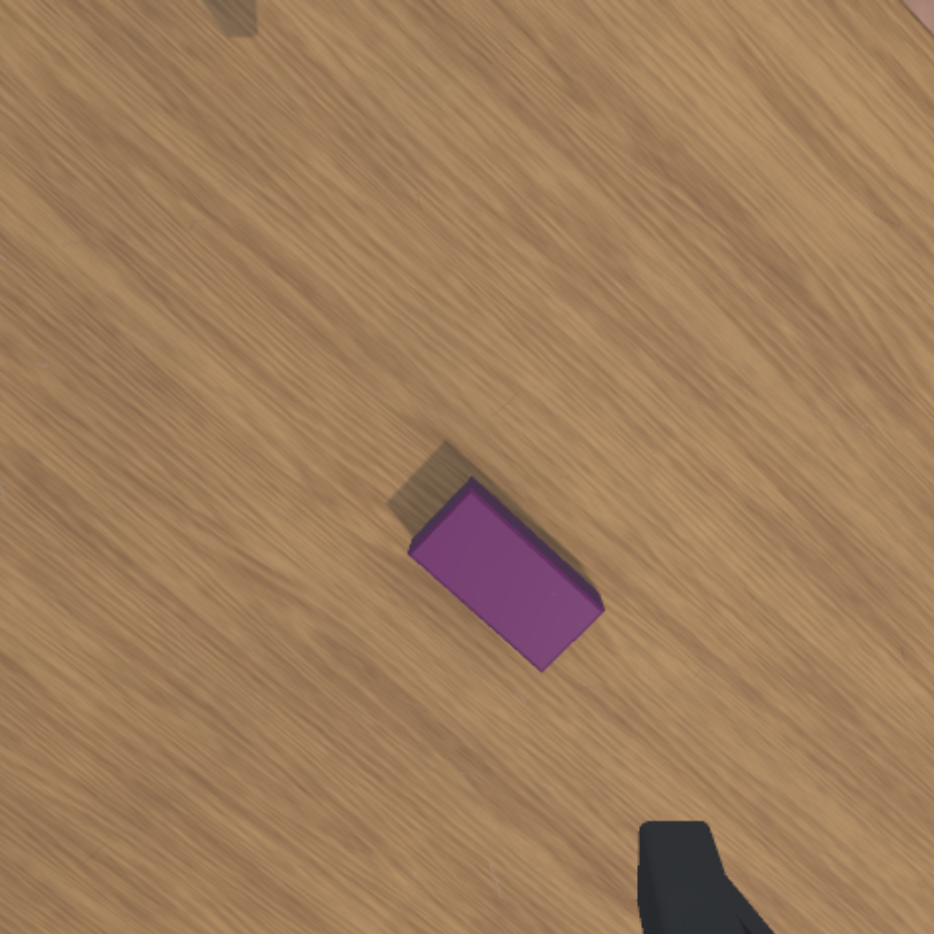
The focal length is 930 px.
The planar move that aligns the end effector with pixel 910,47 is 16.8 cm right and 15.1 cm up.
The planar move that aligns the end effector with pixel 763,105 is 11.9 cm right and 13.2 cm up.
The lateral correction needed for the block is to the right.
In the gripper's forward direction, the gap from the tips to the block measures 20.4 cm.
